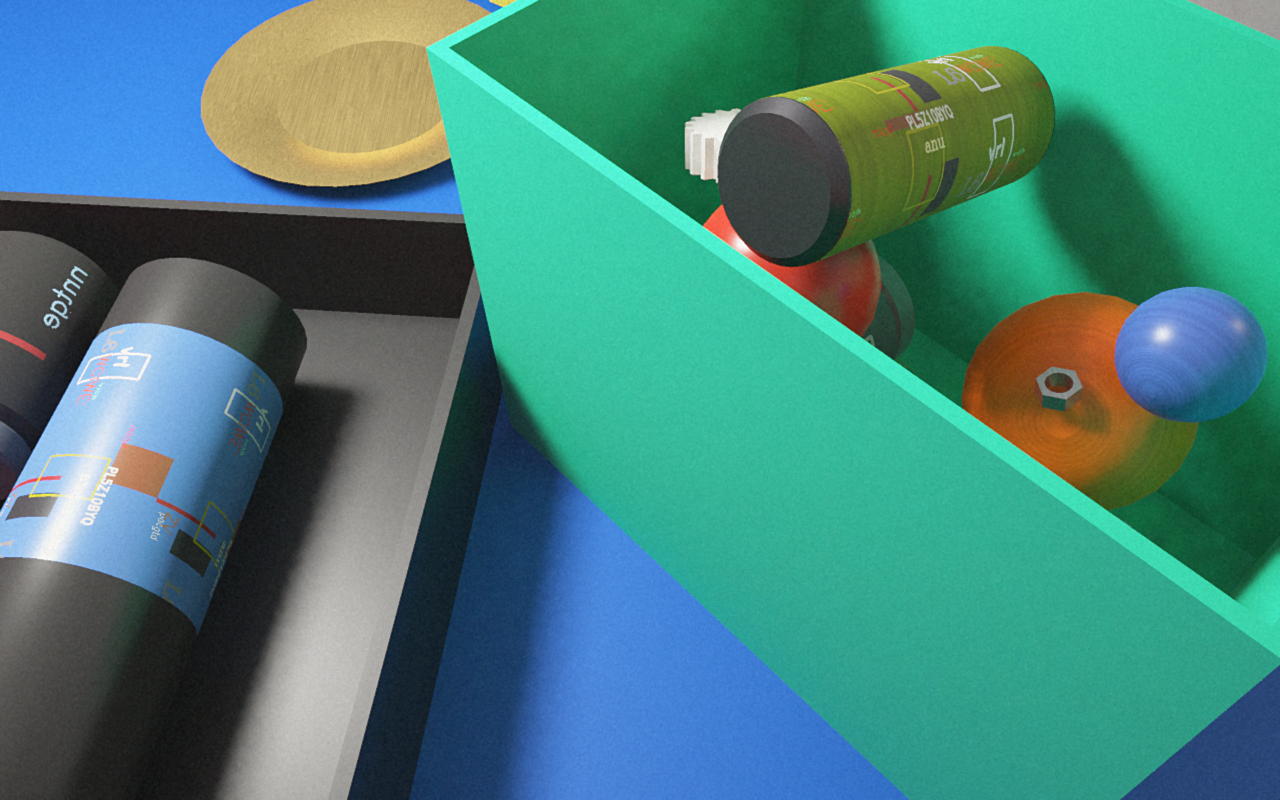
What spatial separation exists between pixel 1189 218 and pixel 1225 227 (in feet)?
0.044

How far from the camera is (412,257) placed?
20.83 inches

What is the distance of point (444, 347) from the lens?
55.3 centimetres

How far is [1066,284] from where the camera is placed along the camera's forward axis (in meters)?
0.455

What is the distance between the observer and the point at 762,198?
1.061 ft

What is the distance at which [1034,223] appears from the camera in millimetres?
449

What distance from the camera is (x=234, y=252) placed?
540 millimetres

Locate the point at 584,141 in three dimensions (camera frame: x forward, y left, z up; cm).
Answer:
(42.5, 2.3, 10.7)

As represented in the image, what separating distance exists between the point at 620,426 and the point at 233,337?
0.607ft

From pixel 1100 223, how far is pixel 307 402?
0.384 metres

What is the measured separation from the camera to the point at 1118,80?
1.250 ft

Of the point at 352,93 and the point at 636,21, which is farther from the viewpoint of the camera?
the point at 352,93

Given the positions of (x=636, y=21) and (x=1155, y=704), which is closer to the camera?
(x=1155, y=704)

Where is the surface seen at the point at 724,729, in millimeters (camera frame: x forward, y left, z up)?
(428, -35, -137)

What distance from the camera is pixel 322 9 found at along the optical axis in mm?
728

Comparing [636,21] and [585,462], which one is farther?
[585,462]

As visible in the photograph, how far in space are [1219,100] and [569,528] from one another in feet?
1.030

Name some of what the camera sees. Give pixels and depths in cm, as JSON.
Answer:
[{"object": "plate", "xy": [335, 91], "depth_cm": 68.8}, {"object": "can", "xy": [880, 151], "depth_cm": 31.2}]
